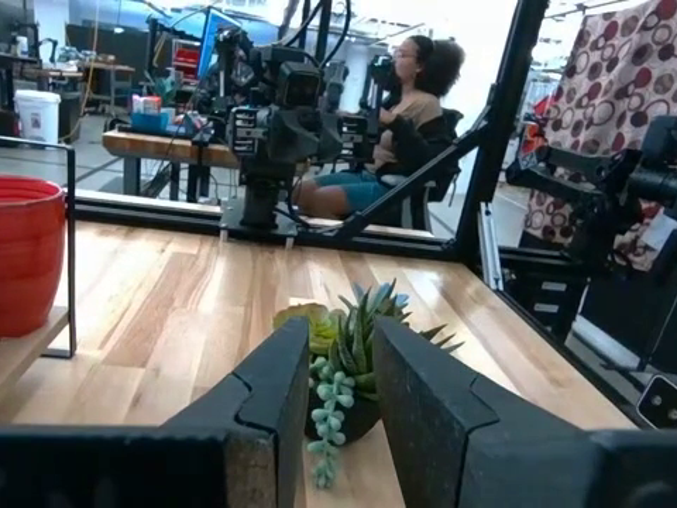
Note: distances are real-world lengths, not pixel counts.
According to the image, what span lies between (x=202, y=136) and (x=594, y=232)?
1.450 m

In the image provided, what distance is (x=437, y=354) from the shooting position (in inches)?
3.35

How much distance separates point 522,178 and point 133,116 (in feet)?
5.161

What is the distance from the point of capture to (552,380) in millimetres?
492

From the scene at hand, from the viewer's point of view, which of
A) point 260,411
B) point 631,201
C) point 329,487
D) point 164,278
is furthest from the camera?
point 631,201

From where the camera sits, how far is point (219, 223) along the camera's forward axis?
0.763 meters

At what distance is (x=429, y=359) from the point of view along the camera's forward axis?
0.272 ft

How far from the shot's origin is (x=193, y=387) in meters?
0.372

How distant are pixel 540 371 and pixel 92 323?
1.534 feet

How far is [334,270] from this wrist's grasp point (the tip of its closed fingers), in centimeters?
58.1

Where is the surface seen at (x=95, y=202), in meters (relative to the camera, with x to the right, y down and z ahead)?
(-0.416, -0.088, 0.750)

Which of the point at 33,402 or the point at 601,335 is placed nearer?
the point at 33,402

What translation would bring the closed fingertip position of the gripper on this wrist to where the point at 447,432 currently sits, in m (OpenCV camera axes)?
(0.014, 0.005, -0.044)

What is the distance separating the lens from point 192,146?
1720 mm

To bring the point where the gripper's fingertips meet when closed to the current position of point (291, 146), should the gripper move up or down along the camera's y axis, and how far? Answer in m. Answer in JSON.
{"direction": "up", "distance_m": 0.151}

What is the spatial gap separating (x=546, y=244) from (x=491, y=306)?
2.698 metres

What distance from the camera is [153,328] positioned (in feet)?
1.462

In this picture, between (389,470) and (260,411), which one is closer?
(260,411)

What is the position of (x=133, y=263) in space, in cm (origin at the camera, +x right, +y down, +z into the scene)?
(-27.3, 1.2, 58.7)

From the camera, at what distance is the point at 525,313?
2.139 feet

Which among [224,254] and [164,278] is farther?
[224,254]

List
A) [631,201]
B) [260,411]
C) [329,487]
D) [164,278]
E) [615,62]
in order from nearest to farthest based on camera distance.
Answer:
[260,411], [329,487], [164,278], [631,201], [615,62]

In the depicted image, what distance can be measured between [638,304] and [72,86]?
5.750 meters

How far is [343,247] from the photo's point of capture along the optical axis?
0.788m

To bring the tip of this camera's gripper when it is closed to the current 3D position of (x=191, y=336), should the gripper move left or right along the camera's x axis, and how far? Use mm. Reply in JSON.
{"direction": "left", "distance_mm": 149}

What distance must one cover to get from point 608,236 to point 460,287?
13.10 inches

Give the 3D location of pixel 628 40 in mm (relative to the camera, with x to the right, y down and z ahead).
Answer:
(1581, -1172, 2615)
